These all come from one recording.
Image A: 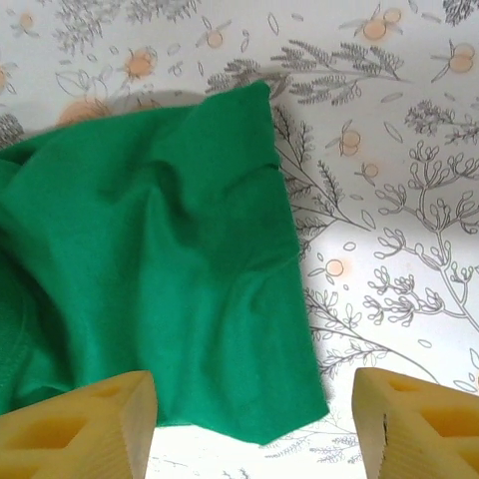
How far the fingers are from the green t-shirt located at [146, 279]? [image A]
About 4.9 inches.
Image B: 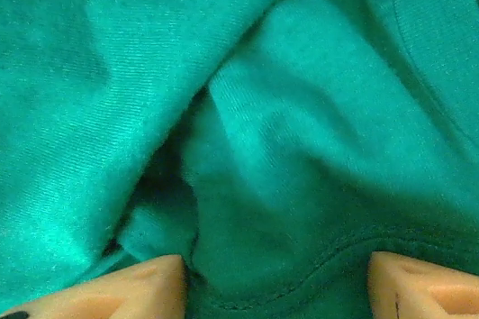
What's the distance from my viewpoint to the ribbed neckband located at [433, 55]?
About 3.4 inches.
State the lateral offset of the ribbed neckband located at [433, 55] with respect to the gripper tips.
Right 1.5 inches.
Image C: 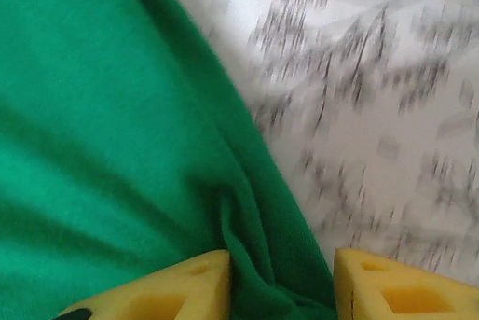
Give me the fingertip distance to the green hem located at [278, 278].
About 0.2 inches.
